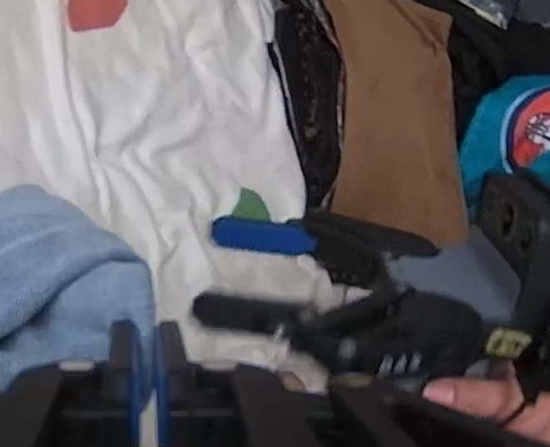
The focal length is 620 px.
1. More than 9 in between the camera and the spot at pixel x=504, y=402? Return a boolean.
true
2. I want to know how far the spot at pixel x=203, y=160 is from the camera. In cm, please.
55.3
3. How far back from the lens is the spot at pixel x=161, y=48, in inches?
22.0
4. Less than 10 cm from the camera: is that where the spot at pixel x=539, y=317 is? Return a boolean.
false
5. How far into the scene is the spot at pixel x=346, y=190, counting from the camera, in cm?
56.4
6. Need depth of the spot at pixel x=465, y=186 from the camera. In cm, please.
76.1
